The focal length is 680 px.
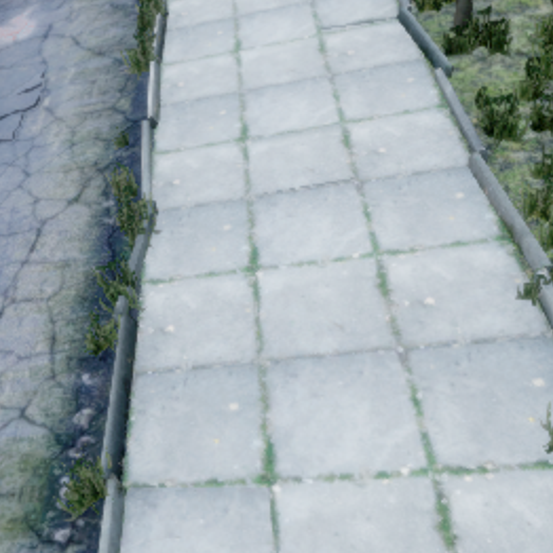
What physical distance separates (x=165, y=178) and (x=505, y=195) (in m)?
3.12

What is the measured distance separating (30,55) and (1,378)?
609 centimetres

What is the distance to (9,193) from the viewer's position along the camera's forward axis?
280 inches

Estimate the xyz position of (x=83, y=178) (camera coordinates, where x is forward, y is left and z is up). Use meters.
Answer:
(7.15, 2.13, 1.07)

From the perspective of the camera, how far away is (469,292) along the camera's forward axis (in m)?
5.51

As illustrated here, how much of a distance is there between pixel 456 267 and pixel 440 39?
367 cm

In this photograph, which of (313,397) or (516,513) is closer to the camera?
(516,513)

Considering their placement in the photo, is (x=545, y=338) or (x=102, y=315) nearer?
(x=545, y=338)

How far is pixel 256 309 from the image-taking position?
5.56 meters

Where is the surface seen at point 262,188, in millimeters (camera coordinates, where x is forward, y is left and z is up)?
(6661, 184, 836)

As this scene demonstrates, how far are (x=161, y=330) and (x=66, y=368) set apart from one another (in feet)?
2.75

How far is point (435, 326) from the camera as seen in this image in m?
5.29

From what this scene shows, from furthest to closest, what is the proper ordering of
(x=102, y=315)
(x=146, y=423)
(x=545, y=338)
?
(x=102, y=315), (x=545, y=338), (x=146, y=423)

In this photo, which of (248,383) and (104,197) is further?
(104,197)

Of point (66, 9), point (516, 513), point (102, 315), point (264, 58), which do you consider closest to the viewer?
point (516, 513)

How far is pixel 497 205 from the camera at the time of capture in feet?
19.9

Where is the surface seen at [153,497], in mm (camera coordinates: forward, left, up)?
(4356, 830, -1465)

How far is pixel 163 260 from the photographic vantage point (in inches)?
239

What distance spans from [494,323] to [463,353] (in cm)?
36

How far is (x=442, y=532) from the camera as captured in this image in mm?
4179

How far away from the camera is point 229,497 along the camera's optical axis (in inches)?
172

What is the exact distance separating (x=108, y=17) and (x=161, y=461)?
25.4ft

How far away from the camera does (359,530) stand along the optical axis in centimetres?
420
